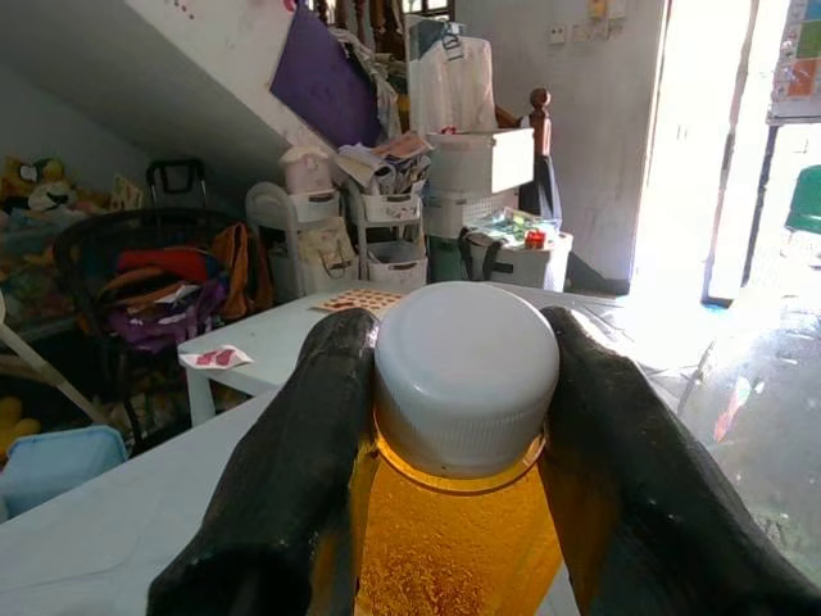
Operator: How far is the white cap from me, looking through this camera?
(1) 76 millimetres
(2) 121 millimetres
Robot: (1)
Operator: the white cap, width
(1) 5 millimetres
(2) 12 millimetres
(3) 26 millimetres
Robot: (3)
